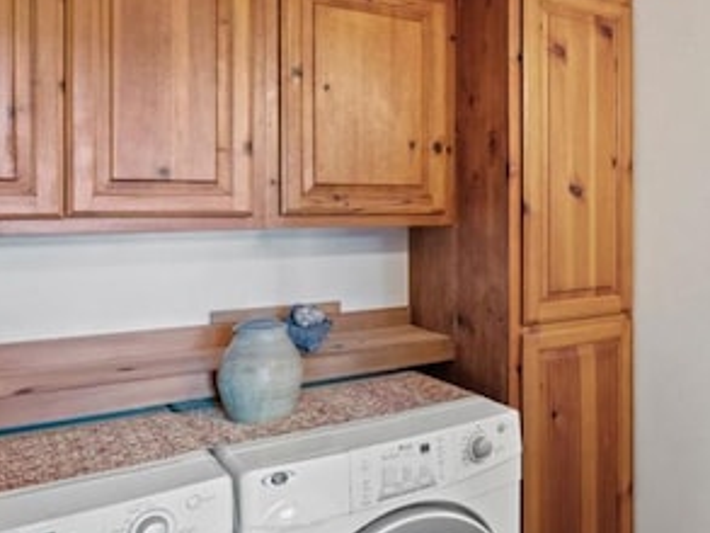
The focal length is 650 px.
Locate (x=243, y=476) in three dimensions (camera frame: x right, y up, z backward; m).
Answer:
(-0.19, -0.40, -1.39)

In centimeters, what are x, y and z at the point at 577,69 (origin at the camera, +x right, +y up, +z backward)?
(68, 60, -184)

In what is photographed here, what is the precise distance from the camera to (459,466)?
1530mm

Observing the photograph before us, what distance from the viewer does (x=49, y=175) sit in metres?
1.66

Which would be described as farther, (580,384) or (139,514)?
(580,384)

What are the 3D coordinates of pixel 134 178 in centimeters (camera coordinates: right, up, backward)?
(-49, 22, -171)

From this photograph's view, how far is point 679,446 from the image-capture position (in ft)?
5.96

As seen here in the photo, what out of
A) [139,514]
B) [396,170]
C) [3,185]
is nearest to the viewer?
[139,514]

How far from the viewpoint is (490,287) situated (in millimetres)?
1861

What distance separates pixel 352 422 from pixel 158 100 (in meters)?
0.91

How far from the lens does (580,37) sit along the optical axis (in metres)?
1.84

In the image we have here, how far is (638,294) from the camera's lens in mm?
1949

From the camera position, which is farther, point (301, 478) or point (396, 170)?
point (396, 170)

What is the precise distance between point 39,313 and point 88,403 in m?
0.36

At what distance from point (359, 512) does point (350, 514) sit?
0.02 metres

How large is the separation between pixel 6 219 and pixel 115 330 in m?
0.47

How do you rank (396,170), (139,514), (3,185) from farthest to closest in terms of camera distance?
(396,170) > (3,185) > (139,514)

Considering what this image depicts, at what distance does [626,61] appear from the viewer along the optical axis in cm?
191

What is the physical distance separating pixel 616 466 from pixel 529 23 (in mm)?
1404

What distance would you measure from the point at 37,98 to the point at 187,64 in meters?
0.32

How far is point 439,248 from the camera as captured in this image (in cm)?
211

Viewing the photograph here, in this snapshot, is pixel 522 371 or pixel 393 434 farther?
pixel 522 371

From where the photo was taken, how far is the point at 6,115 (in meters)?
1.62
